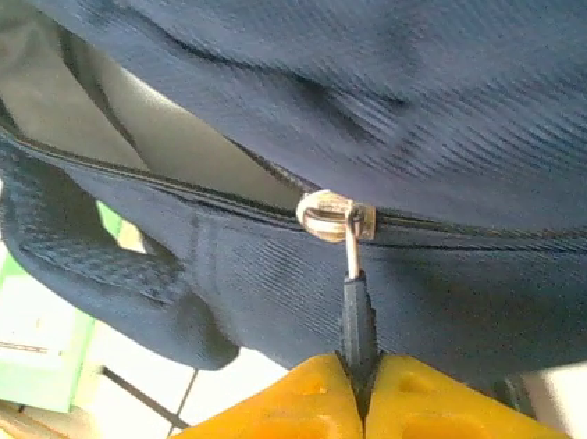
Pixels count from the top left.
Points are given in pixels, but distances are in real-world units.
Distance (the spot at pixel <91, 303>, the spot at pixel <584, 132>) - 12.7 centimetres
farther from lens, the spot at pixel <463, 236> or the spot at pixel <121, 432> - the spot at pixel <121, 432>
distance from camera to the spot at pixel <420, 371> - 8.3 centimetres
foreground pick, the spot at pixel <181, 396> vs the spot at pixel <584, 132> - the spot at pixel <584, 132>
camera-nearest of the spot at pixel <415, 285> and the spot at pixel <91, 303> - the spot at pixel <415, 285>
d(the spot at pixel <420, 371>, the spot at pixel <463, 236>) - 2.6 centimetres
